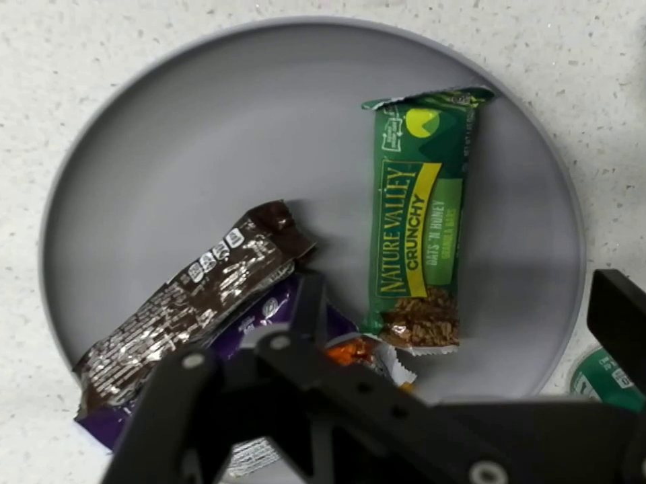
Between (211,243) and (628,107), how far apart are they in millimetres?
209

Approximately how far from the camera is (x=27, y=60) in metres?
0.216

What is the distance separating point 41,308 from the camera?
0.263 metres

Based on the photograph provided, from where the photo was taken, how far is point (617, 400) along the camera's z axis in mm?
234

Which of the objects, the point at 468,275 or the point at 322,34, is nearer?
the point at 322,34

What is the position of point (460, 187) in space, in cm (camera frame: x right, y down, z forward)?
(6.0, -2.4, 20.9)

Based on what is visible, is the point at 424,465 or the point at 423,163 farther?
the point at 423,163

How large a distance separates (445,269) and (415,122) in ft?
0.223

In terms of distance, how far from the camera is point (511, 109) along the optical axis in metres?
0.220

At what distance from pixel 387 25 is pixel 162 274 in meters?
0.159

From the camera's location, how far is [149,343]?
0.757 feet

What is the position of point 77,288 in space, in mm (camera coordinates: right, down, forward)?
(-119, 22, 251)

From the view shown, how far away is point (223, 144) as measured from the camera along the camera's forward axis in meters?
0.228

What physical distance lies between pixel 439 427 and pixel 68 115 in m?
0.212

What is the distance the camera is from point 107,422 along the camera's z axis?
238mm

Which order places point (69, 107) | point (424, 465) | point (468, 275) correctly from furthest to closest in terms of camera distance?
1. point (468, 275)
2. point (69, 107)
3. point (424, 465)

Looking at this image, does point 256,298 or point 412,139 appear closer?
point 412,139

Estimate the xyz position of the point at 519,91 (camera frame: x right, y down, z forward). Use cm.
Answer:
(9.0, -6.9, 21.9)

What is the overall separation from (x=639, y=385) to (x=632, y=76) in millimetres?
155

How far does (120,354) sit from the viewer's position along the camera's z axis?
0.768ft

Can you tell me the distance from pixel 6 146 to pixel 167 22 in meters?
0.092

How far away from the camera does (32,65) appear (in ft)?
0.712

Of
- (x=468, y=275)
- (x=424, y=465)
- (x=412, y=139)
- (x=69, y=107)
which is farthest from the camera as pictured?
(x=468, y=275)
